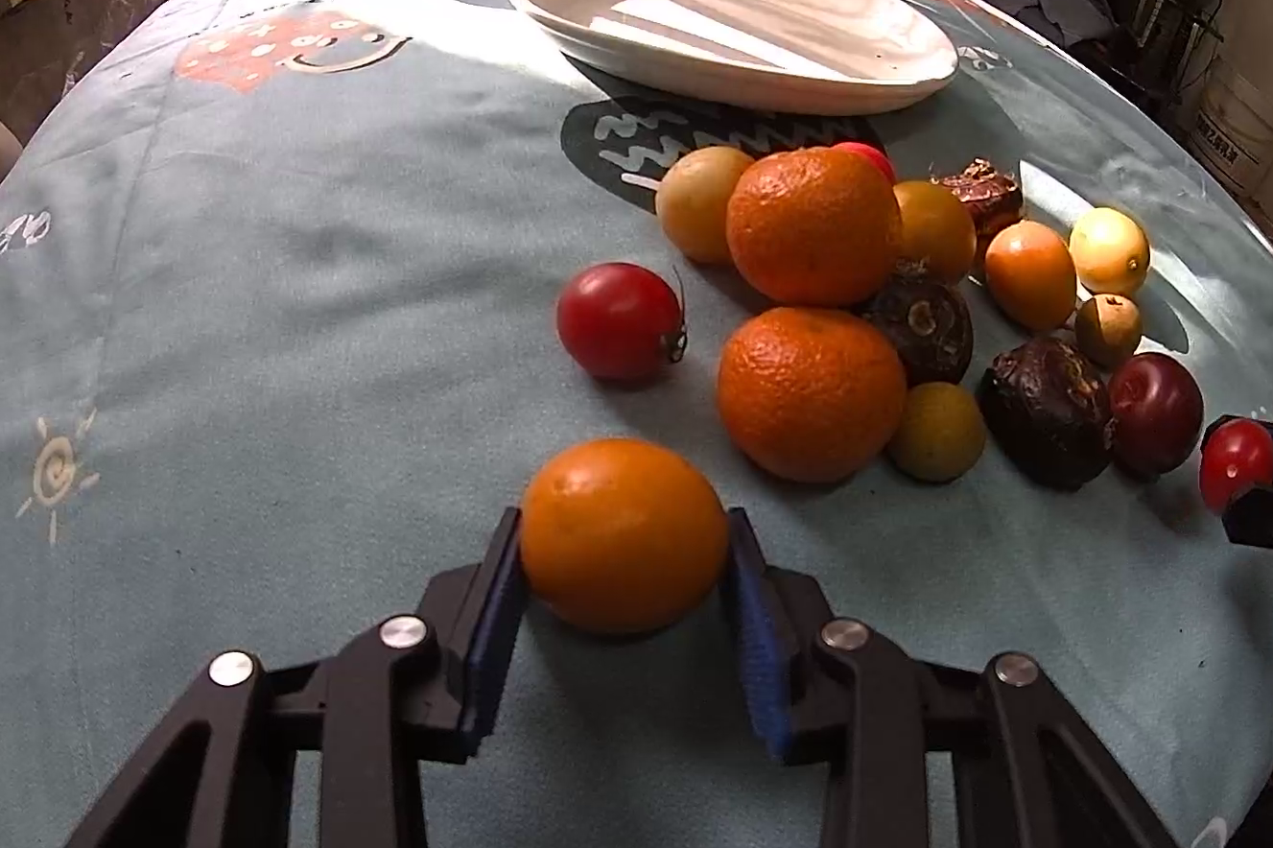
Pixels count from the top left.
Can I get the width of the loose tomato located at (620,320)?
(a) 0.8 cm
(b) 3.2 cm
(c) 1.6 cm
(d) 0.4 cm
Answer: b
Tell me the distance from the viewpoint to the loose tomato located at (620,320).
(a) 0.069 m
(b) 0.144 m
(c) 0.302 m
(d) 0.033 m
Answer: b
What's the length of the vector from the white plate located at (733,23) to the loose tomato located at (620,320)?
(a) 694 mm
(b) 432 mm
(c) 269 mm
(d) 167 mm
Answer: c
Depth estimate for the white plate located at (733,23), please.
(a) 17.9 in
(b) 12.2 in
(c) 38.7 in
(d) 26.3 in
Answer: b
